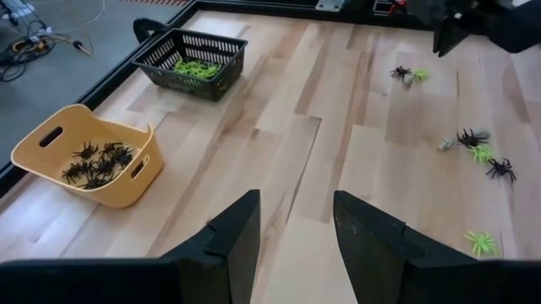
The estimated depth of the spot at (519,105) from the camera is 14.8 inches.
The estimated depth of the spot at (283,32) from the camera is 21.4 inches.
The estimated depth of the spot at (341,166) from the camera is 13.3 inches.
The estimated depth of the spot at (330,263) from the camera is 10.6 inches.
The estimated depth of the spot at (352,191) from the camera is 12.4 inches.
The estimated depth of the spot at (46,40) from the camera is 91.5 inches.
